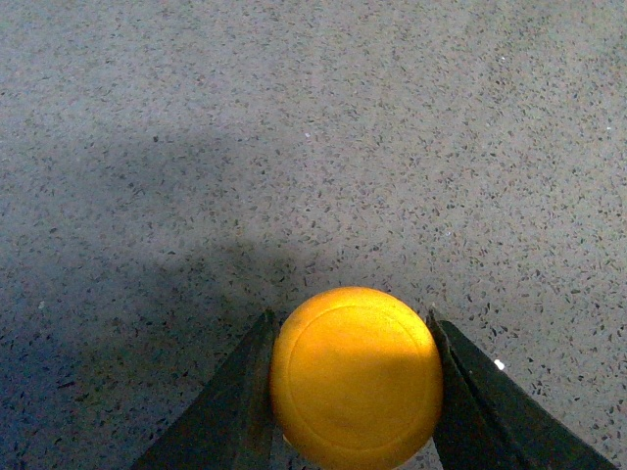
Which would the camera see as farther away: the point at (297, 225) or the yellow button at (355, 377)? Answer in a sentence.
Of the point at (297, 225) and the yellow button at (355, 377), the more remote from the camera is the point at (297, 225).
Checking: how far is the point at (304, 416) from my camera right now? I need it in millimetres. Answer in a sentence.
The camera sees the point at (304, 416) at a depth of 82 mm.
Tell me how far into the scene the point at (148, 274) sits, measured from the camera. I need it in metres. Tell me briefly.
The depth of the point at (148, 274) is 0.157 m.
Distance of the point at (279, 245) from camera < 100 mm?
No
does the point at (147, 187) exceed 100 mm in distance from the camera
Yes
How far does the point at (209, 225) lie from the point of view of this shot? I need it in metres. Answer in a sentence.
The camera is separated from the point at (209, 225) by 0.169 m.
